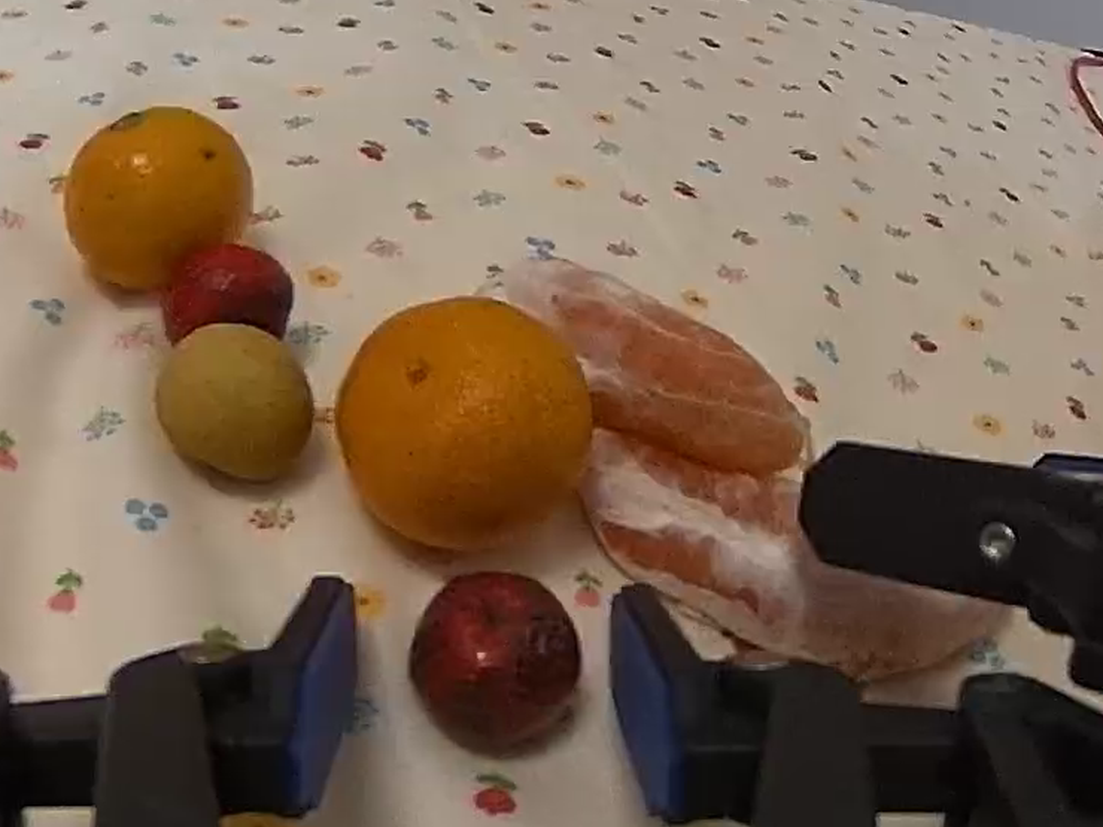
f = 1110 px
Question: Would cropping away the left half of this picture keep the small red fruit near x=224, y=285 in view?
Answer: no

Question: If an outpainting tool extended the scene outward past the small red fruit near x=224, y=285, away from the peeled citrus segment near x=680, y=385, which border would grow, left or right?
Answer: left

Question: A point further along the ray from the small round orange fruit near x=465, y=412 past the peeled citrus segment lies on which side of the peeled citrus segment, right or left?
Answer: right

